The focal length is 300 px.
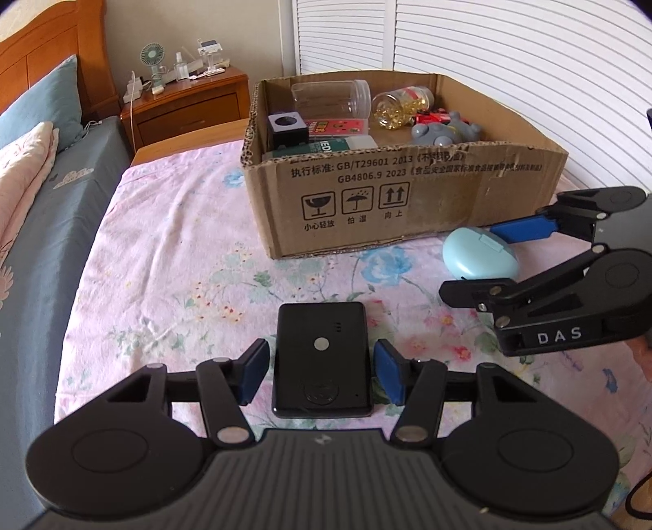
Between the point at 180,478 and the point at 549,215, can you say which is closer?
the point at 180,478

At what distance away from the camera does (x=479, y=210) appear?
205mm

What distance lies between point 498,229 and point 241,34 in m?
1.45

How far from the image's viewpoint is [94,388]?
148 mm

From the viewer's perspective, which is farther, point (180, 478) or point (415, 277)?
point (415, 277)

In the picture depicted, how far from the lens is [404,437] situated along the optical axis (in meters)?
0.06

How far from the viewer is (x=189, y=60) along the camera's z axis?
1.01m

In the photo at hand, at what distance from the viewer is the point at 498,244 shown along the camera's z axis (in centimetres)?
18.4

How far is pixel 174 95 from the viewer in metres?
0.81

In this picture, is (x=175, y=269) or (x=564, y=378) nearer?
(x=564, y=378)

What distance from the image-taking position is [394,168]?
16.8 centimetres

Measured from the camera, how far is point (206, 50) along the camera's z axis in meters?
0.86

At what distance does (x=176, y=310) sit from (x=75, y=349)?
0.308 ft

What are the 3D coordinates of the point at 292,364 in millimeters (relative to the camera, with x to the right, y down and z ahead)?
(-15, 46, 148)

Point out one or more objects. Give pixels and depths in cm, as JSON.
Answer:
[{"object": "nightstand", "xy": [188, 102], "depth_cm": 85.5}, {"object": "open cardboard box", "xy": [408, 196], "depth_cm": 18.6}, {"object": "teal case", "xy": [477, 257], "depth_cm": 18.1}]

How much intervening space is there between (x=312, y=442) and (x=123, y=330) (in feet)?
0.60

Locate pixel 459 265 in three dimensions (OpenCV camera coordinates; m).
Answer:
(0.090, -0.005, 0.184)

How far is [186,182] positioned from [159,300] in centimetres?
15.4
